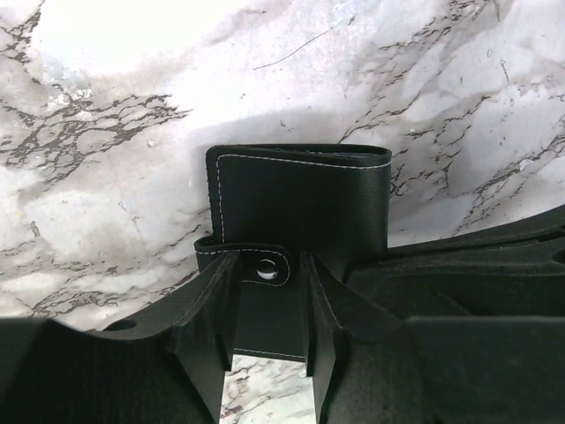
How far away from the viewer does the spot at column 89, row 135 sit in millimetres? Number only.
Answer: 135
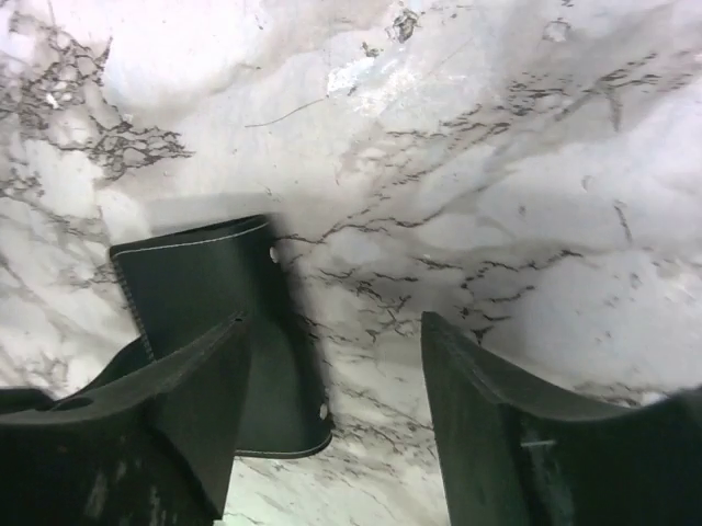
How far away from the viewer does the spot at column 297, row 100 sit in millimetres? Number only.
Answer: 148
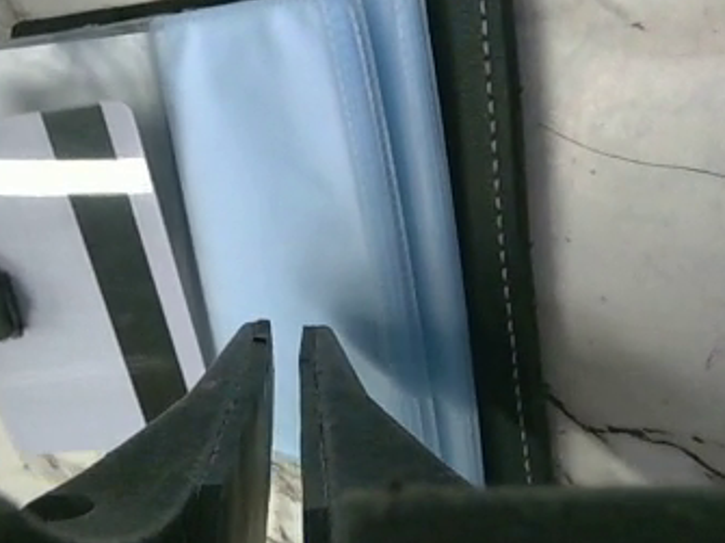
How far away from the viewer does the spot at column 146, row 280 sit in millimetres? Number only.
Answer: 180
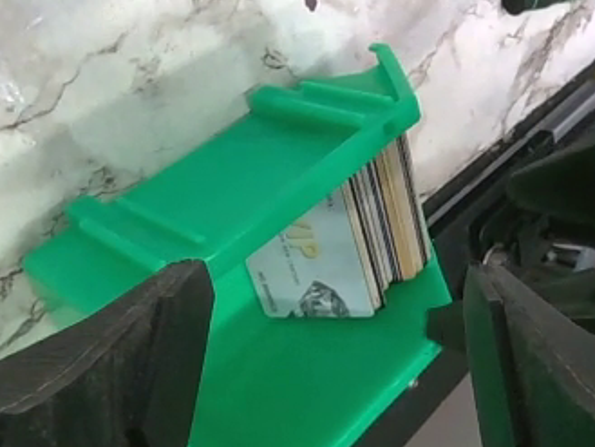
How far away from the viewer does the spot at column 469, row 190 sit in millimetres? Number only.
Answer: 443
